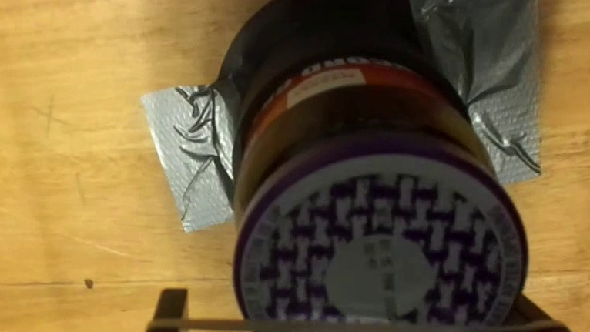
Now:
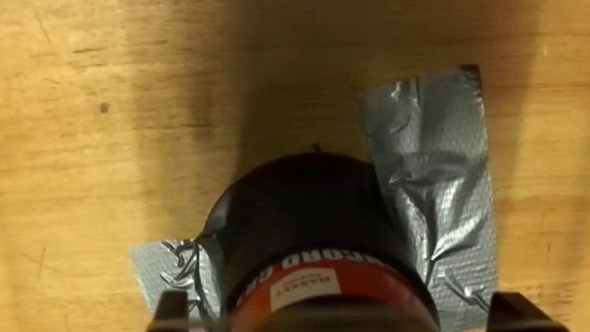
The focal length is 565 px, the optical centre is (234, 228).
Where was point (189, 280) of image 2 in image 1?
[204, 132]
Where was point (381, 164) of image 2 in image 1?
out of view
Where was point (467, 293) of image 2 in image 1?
[505, 142]
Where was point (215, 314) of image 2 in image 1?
[232, 168]
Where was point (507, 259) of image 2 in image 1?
[551, 101]
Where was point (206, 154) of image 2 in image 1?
out of view
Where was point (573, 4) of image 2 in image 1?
out of view
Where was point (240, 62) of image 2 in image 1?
out of view
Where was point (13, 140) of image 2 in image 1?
out of view
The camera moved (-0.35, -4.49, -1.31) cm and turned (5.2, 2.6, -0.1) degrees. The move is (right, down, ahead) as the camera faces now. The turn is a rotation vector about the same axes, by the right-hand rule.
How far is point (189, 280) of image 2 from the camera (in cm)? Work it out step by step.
Match in image 1: (204, 132)
Lens distortion: small
With the camera's turn undone = (204, 132) rotated by (-5.2, -2.6, 0.1) degrees = (179, 184)
Shift in y = 184 - 280 = -96 px
Pixels from centre = 184 - 228 = -44 px
Depth = (focal length × move down - pixels from centre × move ahead) / shift = (565 × (-4.49) - (-44) × (-1.31)) / (-96) = (-2536.85 - 57.64) / (-96) = -2594.49 / (-96) = 27.0 cm
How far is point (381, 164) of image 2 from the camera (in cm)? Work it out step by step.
Match in image 1: out of view, so can't triangulate
Estimated depth ≈ 24.0 cm
